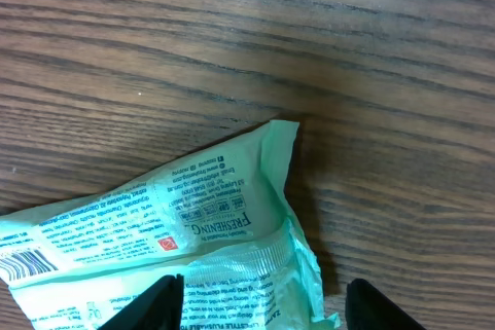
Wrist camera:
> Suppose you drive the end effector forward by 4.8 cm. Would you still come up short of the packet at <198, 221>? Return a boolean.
false
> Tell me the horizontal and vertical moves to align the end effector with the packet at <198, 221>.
2.3 cm left, 1.0 cm up
